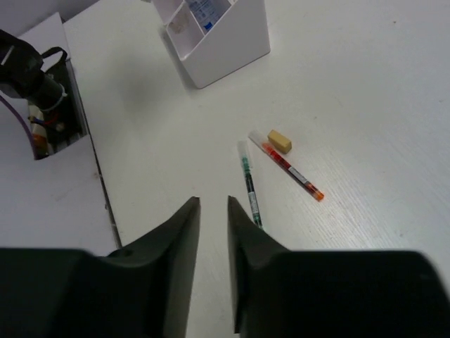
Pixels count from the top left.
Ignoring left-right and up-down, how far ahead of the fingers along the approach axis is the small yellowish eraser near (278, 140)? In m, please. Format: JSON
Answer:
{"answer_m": 0.193}
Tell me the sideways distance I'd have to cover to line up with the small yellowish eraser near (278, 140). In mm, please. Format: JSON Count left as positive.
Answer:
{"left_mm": -79}
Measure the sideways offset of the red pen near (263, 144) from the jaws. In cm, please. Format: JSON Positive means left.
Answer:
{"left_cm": -6.0}
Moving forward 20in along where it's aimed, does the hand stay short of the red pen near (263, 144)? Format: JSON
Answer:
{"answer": false}
